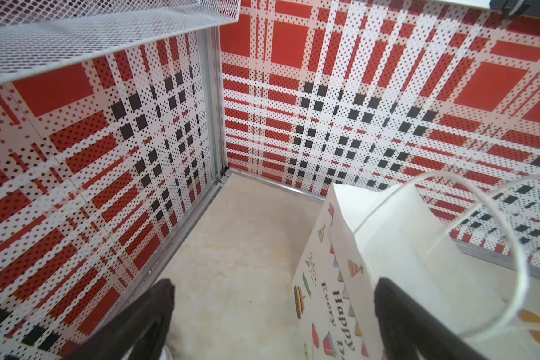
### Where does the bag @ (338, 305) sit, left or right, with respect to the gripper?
right

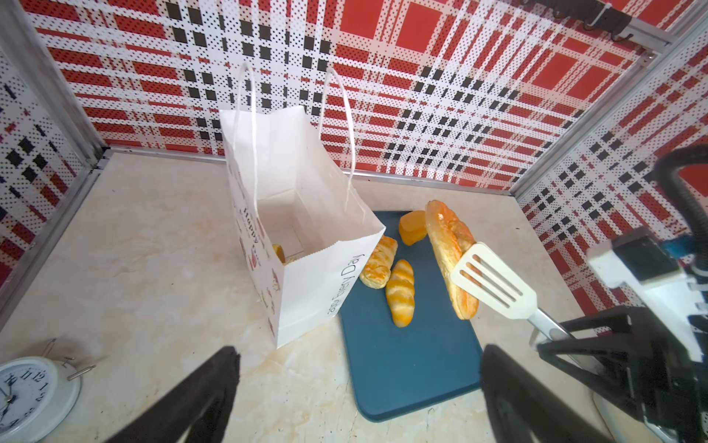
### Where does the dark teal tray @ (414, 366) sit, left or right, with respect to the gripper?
right

